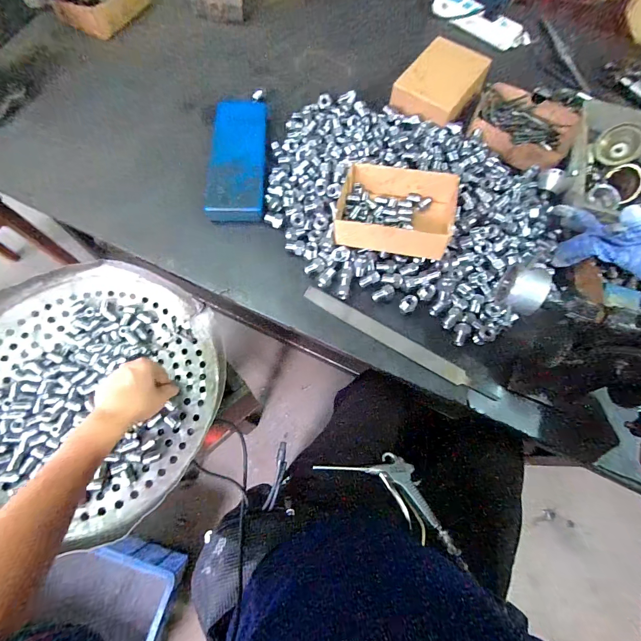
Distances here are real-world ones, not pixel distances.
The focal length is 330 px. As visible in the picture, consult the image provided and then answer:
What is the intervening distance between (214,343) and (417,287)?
0.316m

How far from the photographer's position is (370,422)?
0.608 metres

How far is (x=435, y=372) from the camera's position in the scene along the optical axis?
465mm

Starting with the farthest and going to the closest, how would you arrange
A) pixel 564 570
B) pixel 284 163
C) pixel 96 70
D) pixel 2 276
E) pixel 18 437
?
pixel 2 276 → pixel 564 570 → pixel 96 70 → pixel 284 163 → pixel 18 437

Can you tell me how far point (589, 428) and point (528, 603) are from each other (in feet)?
3.012

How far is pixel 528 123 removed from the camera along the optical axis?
61.5 centimetres

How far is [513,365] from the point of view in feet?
1.501

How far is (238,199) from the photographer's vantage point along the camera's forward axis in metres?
0.525

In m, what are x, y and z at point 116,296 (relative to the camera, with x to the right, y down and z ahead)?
(-0.326, -0.039, 0.529)

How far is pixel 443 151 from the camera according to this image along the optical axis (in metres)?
0.576

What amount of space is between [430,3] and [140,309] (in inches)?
36.30

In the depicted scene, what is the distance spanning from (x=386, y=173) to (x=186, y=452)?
0.498 metres

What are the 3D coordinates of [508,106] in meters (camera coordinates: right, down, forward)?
(0.347, -0.396, 0.614)

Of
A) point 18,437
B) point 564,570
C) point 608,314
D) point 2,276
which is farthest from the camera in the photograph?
point 2,276

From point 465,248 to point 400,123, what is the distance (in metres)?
0.274

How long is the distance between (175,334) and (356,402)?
338 millimetres

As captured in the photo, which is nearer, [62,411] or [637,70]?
[62,411]

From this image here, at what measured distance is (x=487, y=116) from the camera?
0.610m

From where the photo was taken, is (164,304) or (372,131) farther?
(372,131)

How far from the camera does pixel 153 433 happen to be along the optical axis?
462 mm

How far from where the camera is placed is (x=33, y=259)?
1.193 m

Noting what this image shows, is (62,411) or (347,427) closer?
(62,411)

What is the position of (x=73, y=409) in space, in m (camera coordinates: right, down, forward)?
(-0.339, 0.122, 0.456)
